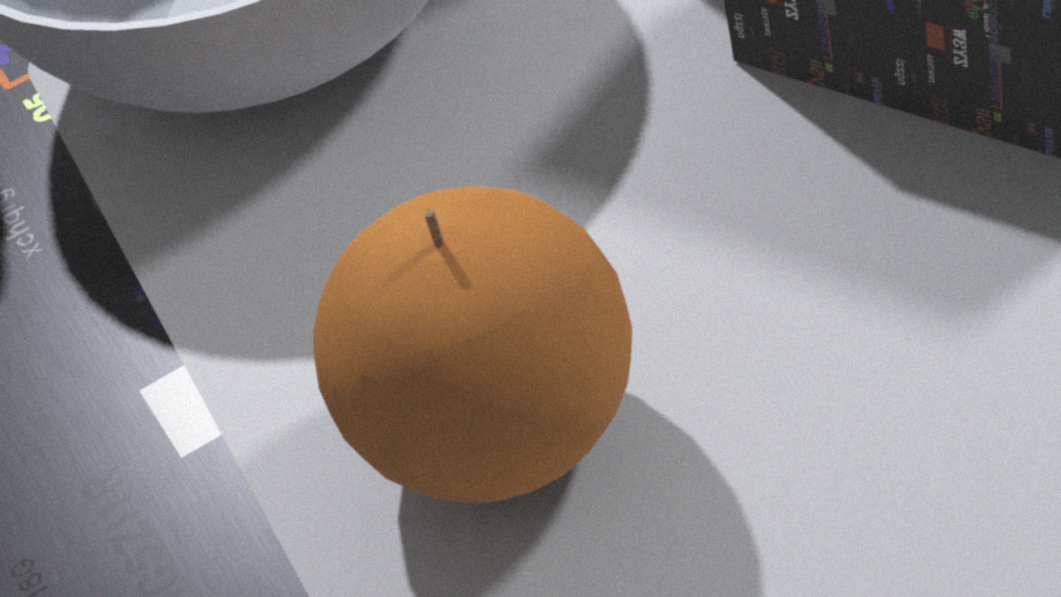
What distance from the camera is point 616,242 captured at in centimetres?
55.0

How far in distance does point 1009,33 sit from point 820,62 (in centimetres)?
6.6

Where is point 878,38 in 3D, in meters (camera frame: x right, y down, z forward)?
(0.095, -0.071, 0.545)

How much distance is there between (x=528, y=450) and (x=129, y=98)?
7.52 inches

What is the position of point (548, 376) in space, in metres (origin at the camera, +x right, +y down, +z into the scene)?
(0.004, 0.018, 0.453)

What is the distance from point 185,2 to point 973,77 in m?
0.267

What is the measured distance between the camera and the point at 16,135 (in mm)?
635

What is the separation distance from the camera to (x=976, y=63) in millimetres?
530

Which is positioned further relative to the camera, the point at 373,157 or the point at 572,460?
the point at 373,157

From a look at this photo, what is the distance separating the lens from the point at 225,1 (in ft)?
2.143

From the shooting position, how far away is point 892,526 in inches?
18.49

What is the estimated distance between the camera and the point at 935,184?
0.541 meters

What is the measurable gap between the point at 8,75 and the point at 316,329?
9.11 inches

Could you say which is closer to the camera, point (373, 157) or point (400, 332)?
point (400, 332)

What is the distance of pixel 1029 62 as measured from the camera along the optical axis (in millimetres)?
518

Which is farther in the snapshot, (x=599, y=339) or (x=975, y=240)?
(x=975, y=240)

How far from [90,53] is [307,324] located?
9.7 centimetres

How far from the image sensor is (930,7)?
0.525 m

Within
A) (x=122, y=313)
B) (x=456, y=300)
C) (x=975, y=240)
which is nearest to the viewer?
(x=456, y=300)

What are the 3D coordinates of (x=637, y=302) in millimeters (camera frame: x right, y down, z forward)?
(29, 1, 533)

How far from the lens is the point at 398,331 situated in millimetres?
452

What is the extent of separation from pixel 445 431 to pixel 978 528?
0.127m

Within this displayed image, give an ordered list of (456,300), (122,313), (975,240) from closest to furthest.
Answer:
(456,300) < (975,240) < (122,313)
